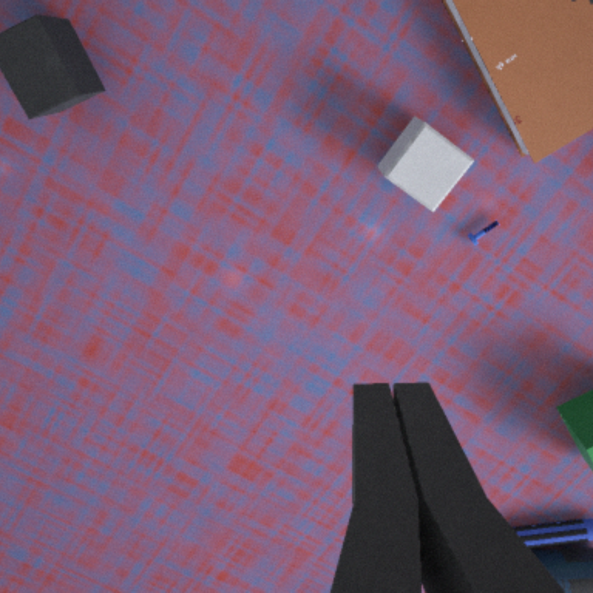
[request] Relative to my fingertips, how far to the side is the cube @ (423, 164) (mm)?
[reply] right: 42 mm
[request] how far till the fingertips are even with the battery
Use mm.
[reply] 200 mm
[request] How far left or right of the fingertips is the bolt (mm)?
[reply] right: 82 mm
